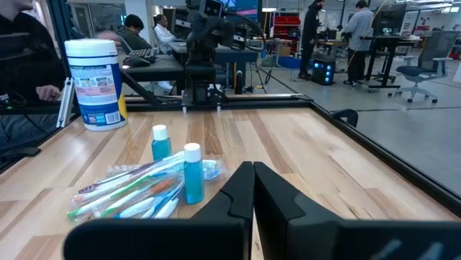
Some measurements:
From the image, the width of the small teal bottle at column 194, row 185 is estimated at 2.7 cm.
